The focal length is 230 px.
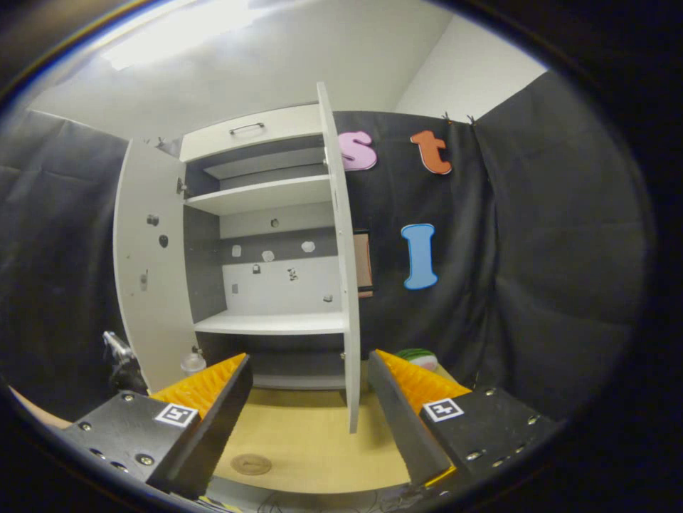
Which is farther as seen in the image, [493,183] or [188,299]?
[493,183]

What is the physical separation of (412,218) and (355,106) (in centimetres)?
231.9

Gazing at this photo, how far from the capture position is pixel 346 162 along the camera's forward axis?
0.940m

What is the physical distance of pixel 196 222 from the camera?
65.4cm

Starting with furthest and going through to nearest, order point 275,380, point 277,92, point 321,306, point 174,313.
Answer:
point 277,92
point 321,306
point 275,380
point 174,313

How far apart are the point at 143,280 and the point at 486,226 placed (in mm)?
1344

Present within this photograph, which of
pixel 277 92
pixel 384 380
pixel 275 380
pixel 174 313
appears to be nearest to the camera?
pixel 384 380

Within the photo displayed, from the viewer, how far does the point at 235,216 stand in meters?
0.855

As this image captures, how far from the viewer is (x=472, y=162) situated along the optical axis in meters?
0.969

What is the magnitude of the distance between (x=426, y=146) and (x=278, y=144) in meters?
0.751

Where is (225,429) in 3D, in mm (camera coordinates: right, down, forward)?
(-51, 94, 68)

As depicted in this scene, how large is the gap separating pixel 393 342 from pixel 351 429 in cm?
66.9

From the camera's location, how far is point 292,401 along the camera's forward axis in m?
0.651

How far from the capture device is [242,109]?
6.149ft

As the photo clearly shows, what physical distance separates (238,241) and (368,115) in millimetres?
949

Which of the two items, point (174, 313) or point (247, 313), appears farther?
point (247, 313)

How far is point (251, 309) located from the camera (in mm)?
862

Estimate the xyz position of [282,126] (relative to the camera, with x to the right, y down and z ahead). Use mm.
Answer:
(-164, -456, 581)

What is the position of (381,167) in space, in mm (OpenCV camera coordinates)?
(193, -453, 953)

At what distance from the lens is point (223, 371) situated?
10.6cm

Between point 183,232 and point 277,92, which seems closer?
point 183,232

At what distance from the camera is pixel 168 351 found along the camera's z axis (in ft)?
1.356

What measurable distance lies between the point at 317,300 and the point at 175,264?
0.535 m
